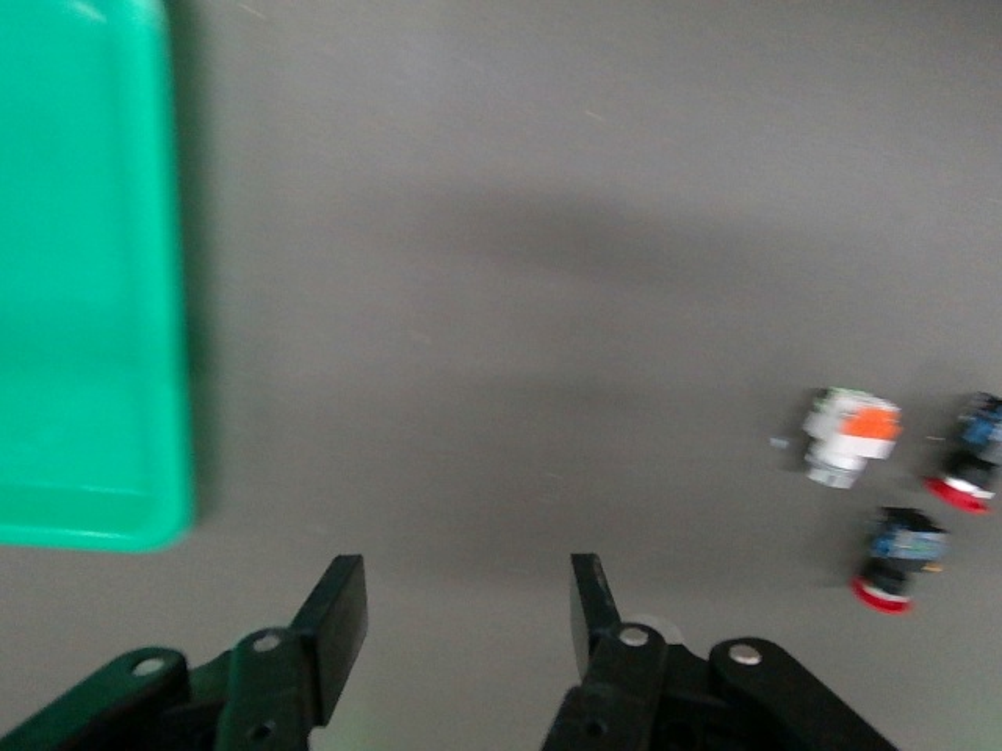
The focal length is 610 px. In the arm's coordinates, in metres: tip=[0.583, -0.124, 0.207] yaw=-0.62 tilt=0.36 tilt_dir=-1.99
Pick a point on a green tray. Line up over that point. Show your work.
Green tray: pixel (96, 454)
Going straight down, the gripper lands at: (459, 335)
Error right in the picture: about -0.227 m
Error up in the picture: about -0.066 m
Picture right, in the arm's axes = (cos(yaw), sin(yaw)) = (cos(-0.62), sin(-0.62)) = (0.814, -0.581)
Picture up, in the arm's axes = (-sin(yaw), cos(yaw)) = (0.581, 0.814)
Move = error right * picture right + error up * picture up = -0.227 * (0.814, -0.581) + (-0.066) * (0.581, 0.814) = (-0.223, 0.078) m
New position = tip + move = (0.583, -0.124) + (-0.223, 0.078) = (0.360, -0.046) m
Distance to move = sqrt((-0.223)^2 + 0.078^2) = 0.236 m
Lined up to begin with (within 0.02 m)? 0.236 >= 0.02, so no
